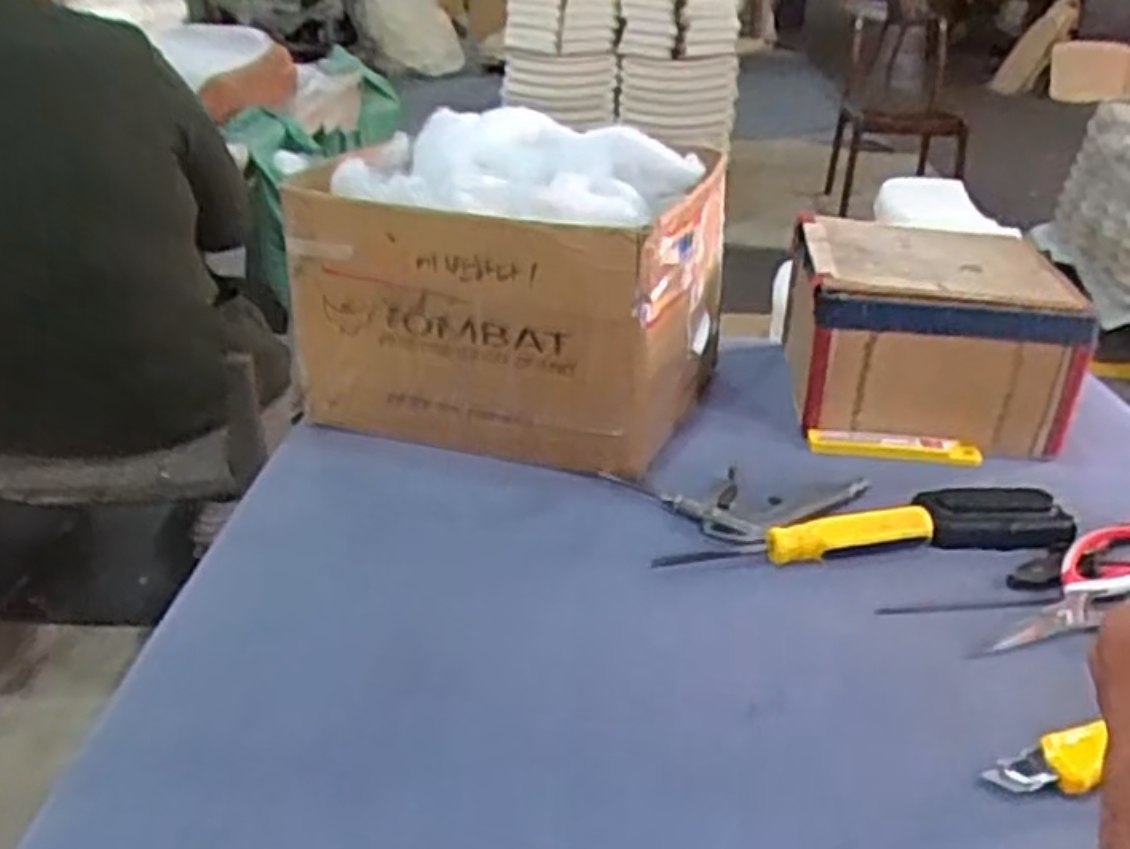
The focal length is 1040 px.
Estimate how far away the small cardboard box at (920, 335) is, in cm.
89.9
